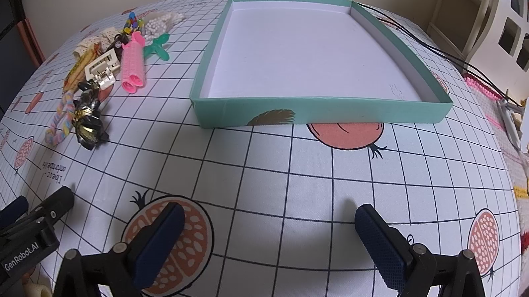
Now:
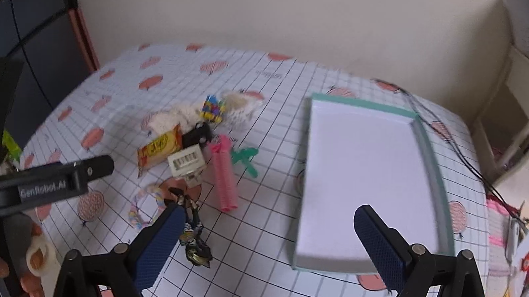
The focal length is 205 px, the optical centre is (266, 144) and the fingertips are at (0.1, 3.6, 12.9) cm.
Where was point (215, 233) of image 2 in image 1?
[117, 116]
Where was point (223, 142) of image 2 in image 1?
[135, 37]
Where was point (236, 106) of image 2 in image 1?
[154, 17]
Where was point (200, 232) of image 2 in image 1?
[96, 110]
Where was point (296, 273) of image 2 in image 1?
[209, 135]
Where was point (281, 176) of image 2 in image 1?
[194, 53]
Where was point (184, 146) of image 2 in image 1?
[100, 55]
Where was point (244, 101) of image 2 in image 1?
[163, 14]
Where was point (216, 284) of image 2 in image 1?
[108, 173]
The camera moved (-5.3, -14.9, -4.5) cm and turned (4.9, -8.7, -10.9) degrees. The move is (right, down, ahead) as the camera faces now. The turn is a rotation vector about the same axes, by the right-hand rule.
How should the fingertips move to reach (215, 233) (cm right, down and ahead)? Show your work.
In image 1: (117, 116)
Lens distortion: too large to triangulate
Estimated depth ≈ 23.3 cm
Right of the camera ≈ -6.5 cm
Down from the camera ≈ 11.1 cm
From the fingertips = (right, down, depth) − fingertips = (-6.5, 11.1, 23.3) − (0.1, 3.6, 12.9) = (-6.6, 7.5, 10.4) cm
Between the fingers? no
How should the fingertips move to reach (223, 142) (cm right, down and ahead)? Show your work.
In image 1: (135, 37)
Lens distortion: too large to triangulate
Estimated depth ≈ 28.7 cm
Right of the camera ≈ -6.2 cm
Down from the camera ≈ -0.2 cm
From the fingertips = (right, down, depth) − fingertips = (-6.2, -0.2, 28.7) − (0.1, 3.6, 12.9) = (-6.3, -3.8, 15.8) cm
Between the fingers? no
